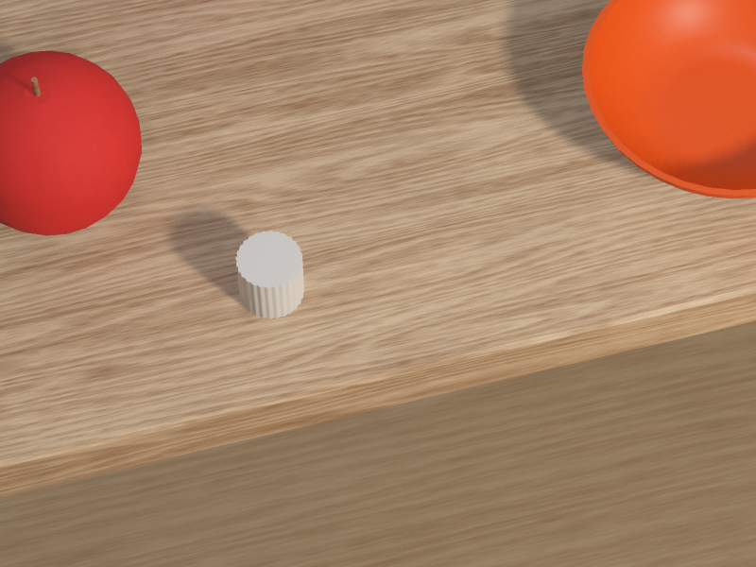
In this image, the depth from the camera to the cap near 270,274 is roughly 94 centimetres.
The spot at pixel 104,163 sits 94 centimetres from the camera.
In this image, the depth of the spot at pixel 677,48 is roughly 102 centimetres.
